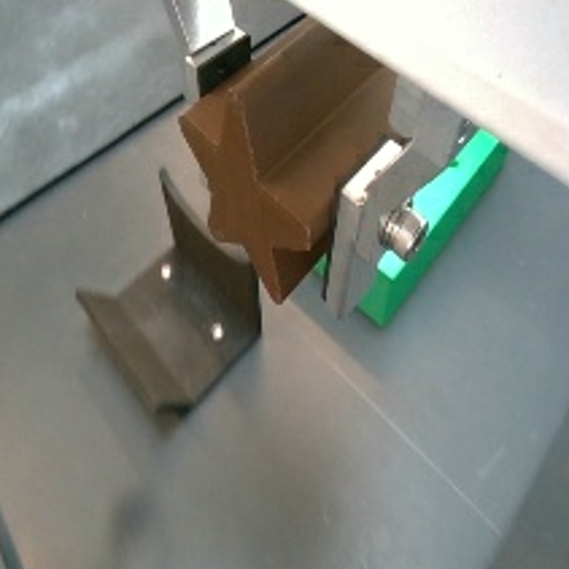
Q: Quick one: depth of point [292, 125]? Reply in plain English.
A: Estimated at 127 mm.
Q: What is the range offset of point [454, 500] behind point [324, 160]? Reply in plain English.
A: 167 mm more distance.
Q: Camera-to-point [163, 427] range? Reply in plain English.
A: Around 324 mm.
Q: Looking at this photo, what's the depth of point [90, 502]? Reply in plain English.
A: About 294 mm from the camera.
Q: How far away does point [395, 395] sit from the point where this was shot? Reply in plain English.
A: It's roughly 336 mm from the lens.
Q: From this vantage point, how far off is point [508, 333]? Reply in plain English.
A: 363 mm, roughly.
